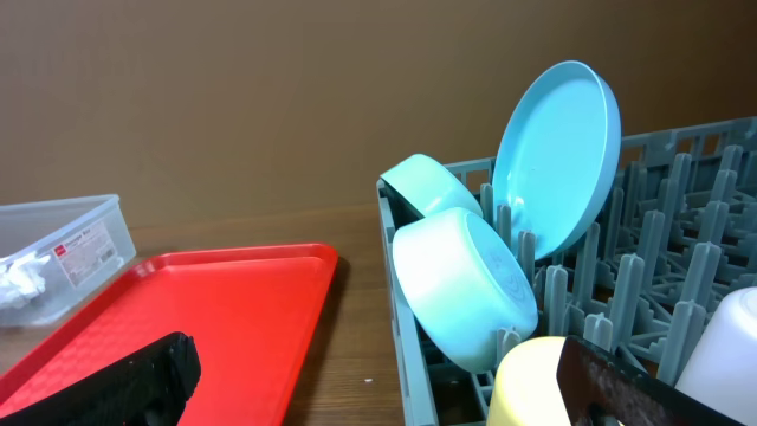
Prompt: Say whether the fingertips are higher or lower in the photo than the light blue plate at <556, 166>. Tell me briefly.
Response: In the photo, the fingertips appear lower than the light blue plate at <556, 166>.

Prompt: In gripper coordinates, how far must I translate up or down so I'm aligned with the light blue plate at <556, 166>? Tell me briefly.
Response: Go 4.3 centimeters down.

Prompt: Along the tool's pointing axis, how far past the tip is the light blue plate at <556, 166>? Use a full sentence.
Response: The axial distance from the jaws to the light blue plate at <556, 166> is 28.6 centimeters.

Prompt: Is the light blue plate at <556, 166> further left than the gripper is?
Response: nope

